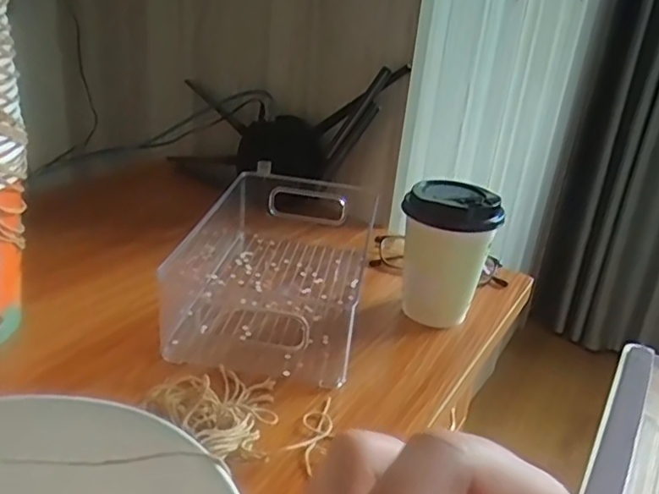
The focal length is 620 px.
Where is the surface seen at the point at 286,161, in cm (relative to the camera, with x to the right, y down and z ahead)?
(-5.4, -10.7, 77.7)

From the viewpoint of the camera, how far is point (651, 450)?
0.909 meters

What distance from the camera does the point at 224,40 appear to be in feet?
2.620

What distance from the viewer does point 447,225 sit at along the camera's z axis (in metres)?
0.511

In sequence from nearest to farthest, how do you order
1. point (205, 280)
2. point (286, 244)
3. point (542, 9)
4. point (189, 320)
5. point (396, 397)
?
point (396, 397) → point (189, 320) → point (205, 280) → point (286, 244) → point (542, 9)

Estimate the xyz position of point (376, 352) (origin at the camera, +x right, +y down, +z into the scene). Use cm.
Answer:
(4.0, 9.0, 53.0)

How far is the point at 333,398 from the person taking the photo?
1.507 feet

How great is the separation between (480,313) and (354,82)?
30.8 cm

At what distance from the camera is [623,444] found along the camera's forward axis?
120.6 cm

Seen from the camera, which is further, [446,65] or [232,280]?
[446,65]

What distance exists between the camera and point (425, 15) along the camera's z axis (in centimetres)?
68.0

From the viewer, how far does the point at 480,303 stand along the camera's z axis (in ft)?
2.059

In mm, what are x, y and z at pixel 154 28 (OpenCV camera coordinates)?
(-236, -295, 837)

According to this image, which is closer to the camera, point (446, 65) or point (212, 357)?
point (212, 357)

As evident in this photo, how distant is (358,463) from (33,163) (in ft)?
3.194

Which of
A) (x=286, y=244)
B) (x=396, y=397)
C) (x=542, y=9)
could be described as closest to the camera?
(x=396, y=397)

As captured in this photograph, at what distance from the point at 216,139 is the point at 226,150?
22 mm

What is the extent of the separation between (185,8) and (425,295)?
1.673 ft

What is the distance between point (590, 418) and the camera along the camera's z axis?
4.576ft

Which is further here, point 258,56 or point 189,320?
point 258,56

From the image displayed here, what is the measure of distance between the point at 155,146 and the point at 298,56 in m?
0.262

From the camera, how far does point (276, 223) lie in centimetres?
69.6

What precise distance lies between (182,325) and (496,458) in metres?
0.390
